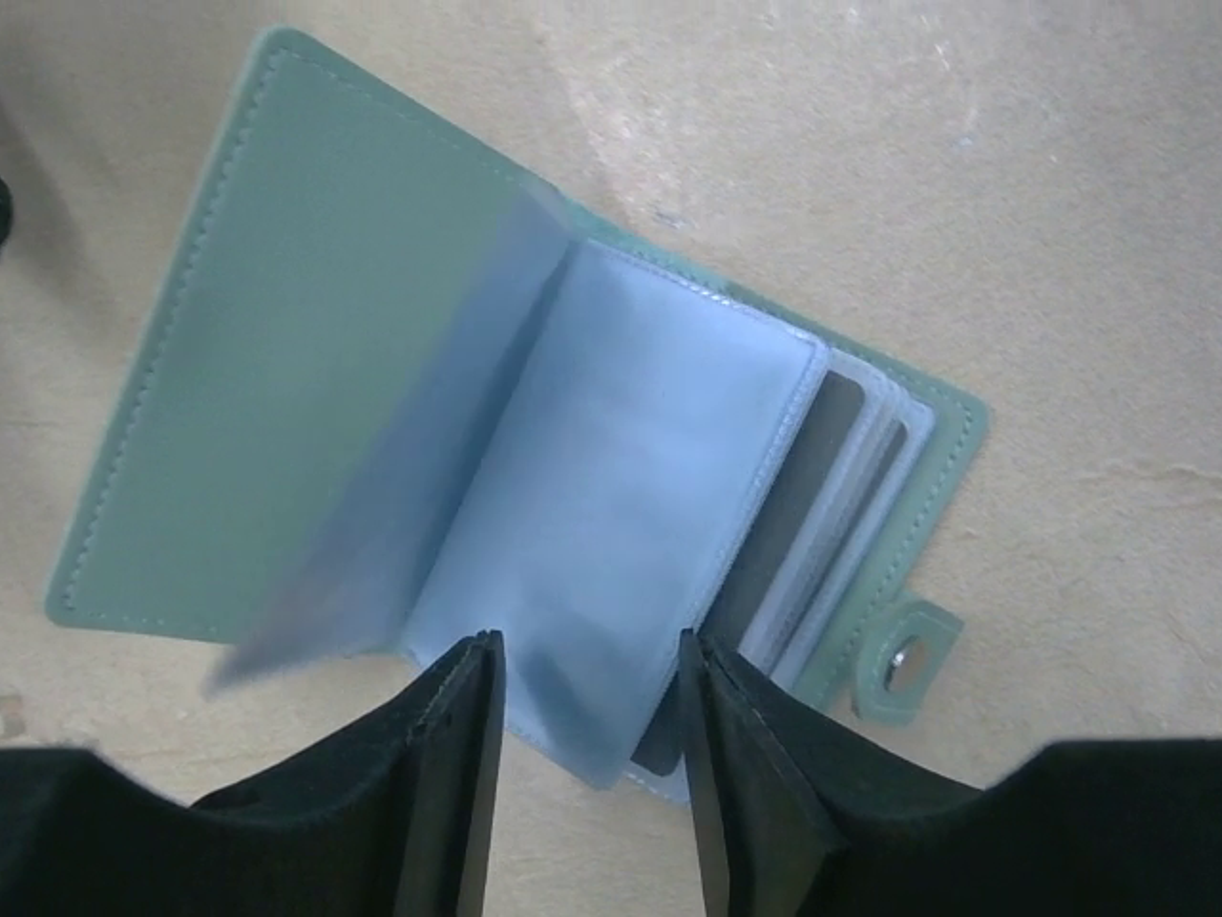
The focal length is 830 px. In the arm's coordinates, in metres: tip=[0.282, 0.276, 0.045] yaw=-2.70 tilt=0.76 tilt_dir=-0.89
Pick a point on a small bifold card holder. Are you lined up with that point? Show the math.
Small bifold card holder: at (472, 425)
Where the gripper would land if lowered straight down: (596, 663)
Error right in the picture ≈ -0.027 m
Error up in the picture ≈ 0.044 m
Picture right, in the arm's axes = (cos(yaw), sin(yaw)) = (cos(-2.70), sin(-2.70)) = (-0.904, -0.427)
Picture up, in the arm's axes = (-sin(yaw), cos(yaw)) = (0.427, -0.904)
Move = error right · picture right + error up · picture up = -0.027 · (-0.904, -0.427) + 0.044 · (0.427, -0.904) = (0.043, -0.028) m
Target = tip + move = (0.282, 0.276) + (0.043, -0.028) = (0.325, 0.248) m
Length of the move = √(0.043² + (-0.028)²) = 0.051 m
Lined up (within 0.02 m)? 0.051 ≥ 0.02, so no
